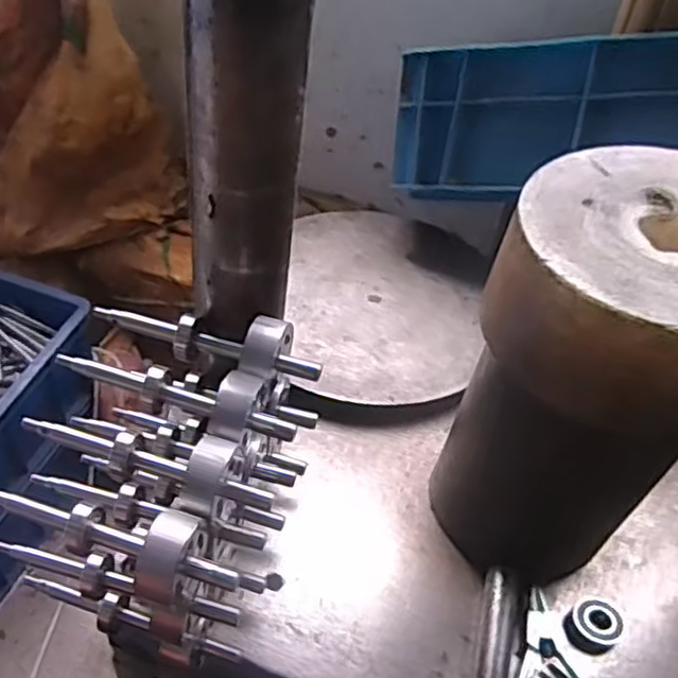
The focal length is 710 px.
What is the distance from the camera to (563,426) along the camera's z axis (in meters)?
0.392

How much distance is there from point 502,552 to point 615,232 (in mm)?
220

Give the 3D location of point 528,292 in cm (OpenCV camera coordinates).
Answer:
(8.9, -1.8, 38.5)

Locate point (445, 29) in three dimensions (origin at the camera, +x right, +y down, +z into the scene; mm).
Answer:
(113, -355, 979)

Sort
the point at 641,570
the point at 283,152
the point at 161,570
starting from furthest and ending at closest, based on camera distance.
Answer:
the point at 641,570
the point at 283,152
the point at 161,570

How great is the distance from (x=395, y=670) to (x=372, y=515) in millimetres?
125

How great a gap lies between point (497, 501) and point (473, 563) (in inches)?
2.95

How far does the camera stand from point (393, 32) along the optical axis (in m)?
1.002

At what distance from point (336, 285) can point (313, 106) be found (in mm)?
463

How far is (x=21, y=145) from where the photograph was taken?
978mm

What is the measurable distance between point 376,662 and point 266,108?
350 mm

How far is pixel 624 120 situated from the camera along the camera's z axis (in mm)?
675

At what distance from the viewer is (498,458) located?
47.0 cm

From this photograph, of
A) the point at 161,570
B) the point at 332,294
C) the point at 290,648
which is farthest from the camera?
the point at 332,294

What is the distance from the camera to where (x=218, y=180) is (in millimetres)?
418

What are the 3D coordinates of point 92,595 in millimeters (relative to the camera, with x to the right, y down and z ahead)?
(-148, 155, 393)

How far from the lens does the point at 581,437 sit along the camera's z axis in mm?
393

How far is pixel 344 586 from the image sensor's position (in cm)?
50.7

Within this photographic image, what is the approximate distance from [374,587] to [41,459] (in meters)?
0.579

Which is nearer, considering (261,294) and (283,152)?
(283,152)

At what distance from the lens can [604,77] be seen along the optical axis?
673 mm

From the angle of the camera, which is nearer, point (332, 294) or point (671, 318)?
point (671, 318)

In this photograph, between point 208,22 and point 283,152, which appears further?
point 283,152
